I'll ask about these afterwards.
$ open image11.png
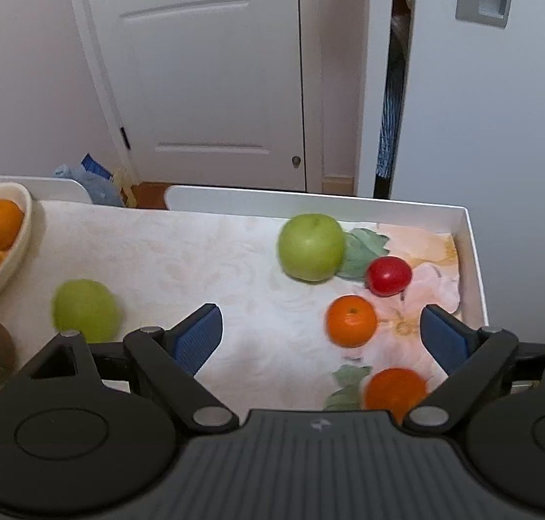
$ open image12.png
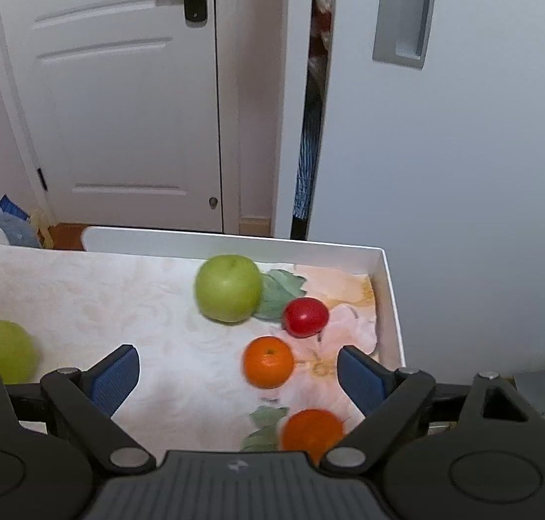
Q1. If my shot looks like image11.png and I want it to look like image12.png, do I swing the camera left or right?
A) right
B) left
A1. A

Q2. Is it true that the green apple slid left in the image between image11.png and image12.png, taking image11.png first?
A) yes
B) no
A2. A

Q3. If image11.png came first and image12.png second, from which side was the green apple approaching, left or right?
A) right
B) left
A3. A

